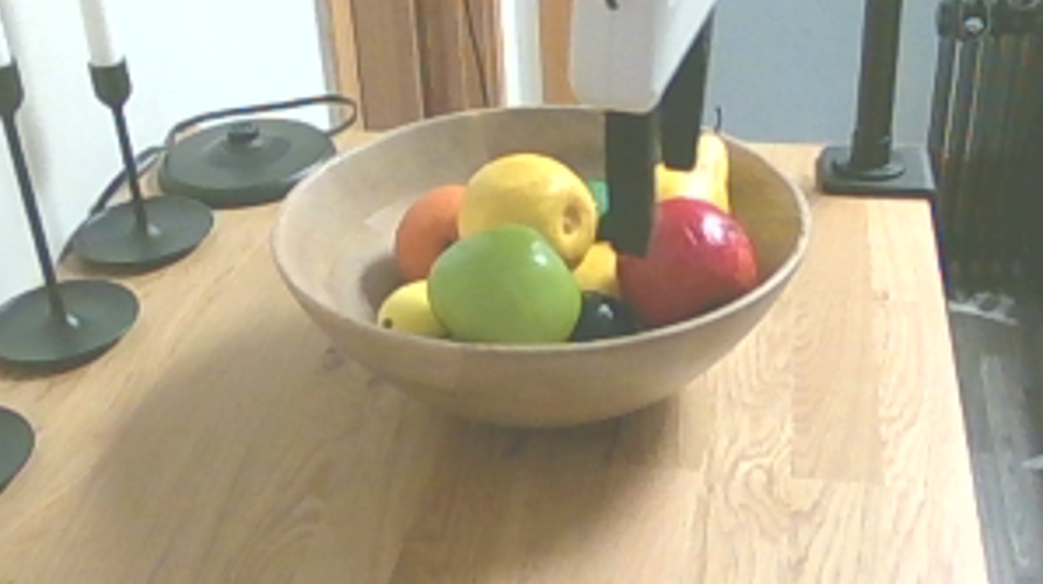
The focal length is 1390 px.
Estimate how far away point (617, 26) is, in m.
0.56
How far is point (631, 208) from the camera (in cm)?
65.5
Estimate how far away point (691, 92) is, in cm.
71.4
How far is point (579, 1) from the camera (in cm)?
55.9
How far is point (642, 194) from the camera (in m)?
0.65
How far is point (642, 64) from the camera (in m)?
0.56
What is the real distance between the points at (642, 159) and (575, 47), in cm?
8.5
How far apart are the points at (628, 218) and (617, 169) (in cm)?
2.9
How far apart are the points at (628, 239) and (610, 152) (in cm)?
5.2
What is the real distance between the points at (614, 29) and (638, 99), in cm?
3.2
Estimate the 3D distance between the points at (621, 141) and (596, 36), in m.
0.08
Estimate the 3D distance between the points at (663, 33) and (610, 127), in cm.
6.6
